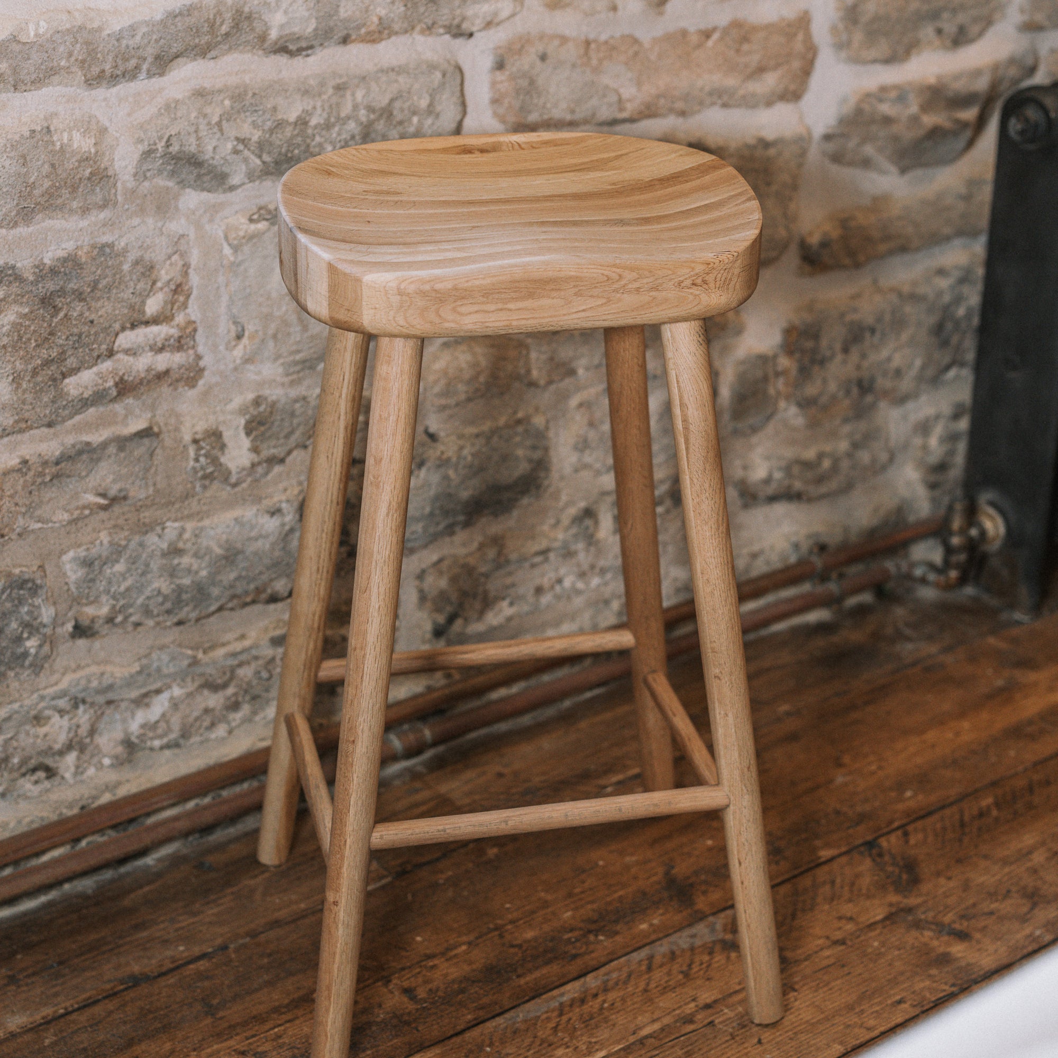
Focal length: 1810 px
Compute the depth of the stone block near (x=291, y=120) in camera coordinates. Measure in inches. 69.7 in.
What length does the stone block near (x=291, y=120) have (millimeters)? 320 mm.
